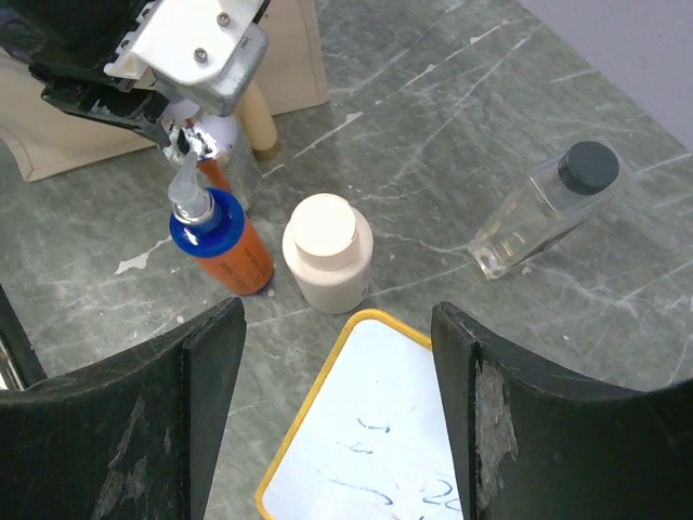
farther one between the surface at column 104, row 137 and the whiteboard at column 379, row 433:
the surface at column 104, row 137
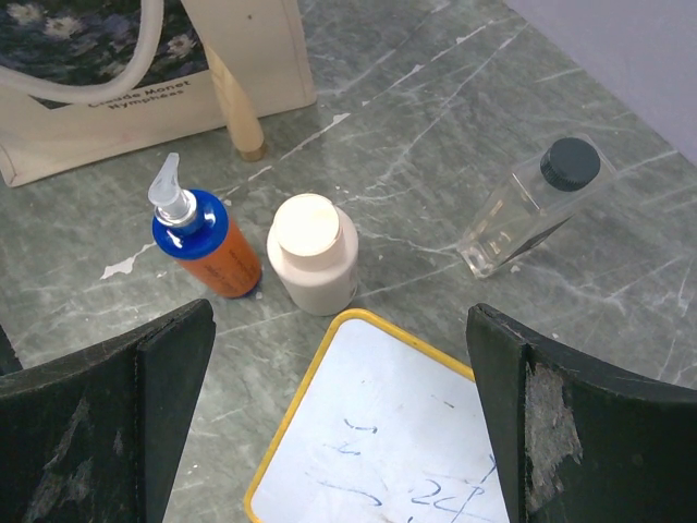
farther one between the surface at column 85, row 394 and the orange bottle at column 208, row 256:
the orange bottle at column 208, row 256
